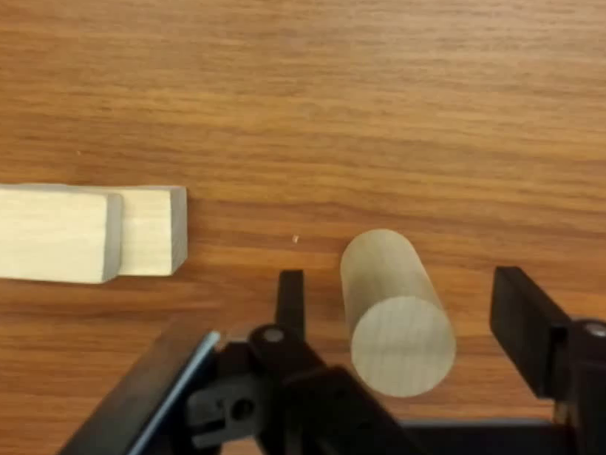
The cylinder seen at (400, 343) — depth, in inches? ~5.9 inches.
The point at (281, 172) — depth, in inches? ~8.4 inches.
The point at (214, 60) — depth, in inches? ~8.1 inches.
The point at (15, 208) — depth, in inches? ~6.7 inches.
